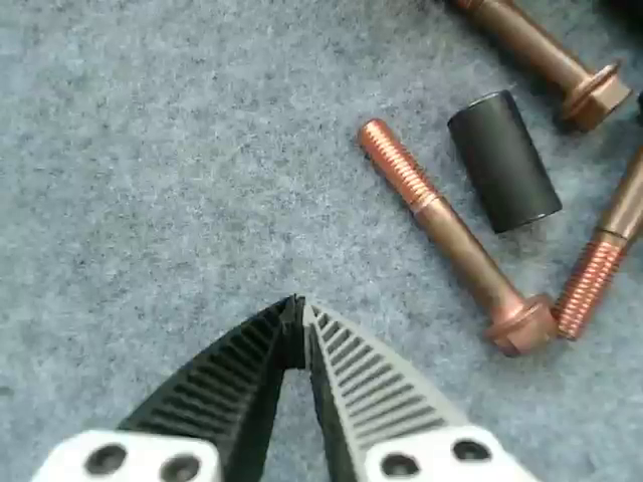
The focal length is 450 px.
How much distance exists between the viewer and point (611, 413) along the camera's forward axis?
0.12 m

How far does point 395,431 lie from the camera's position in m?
0.08

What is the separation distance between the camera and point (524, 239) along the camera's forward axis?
0.13m

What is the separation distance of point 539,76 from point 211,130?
99 mm

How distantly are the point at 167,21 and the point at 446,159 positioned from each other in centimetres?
10.0

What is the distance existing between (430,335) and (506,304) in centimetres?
2.4

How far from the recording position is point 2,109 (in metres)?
0.16

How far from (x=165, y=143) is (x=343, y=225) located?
0.209 feet

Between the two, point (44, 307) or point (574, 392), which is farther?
point (44, 307)

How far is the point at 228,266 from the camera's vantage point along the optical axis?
14.1 cm

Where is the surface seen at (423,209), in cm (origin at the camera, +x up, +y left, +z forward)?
(0.9, -2.8, 12.5)

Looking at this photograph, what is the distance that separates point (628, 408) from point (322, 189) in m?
0.10

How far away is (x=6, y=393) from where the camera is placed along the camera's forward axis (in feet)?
0.49

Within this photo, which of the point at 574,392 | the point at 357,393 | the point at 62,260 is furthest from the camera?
the point at 62,260

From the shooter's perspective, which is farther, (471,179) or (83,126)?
(83,126)

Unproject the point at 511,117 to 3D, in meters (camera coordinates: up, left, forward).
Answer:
(0.032, -0.050, 0.118)

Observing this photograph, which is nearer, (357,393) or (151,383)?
(357,393)

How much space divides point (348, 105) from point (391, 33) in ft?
0.08

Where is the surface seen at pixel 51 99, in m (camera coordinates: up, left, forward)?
(0.047, 0.091, 0.153)

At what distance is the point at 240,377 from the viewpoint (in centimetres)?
9.3

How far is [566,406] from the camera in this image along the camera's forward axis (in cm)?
12.4

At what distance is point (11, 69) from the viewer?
157 millimetres

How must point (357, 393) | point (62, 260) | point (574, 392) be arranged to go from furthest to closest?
point (62, 260)
point (574, 392)
point (357, 393)
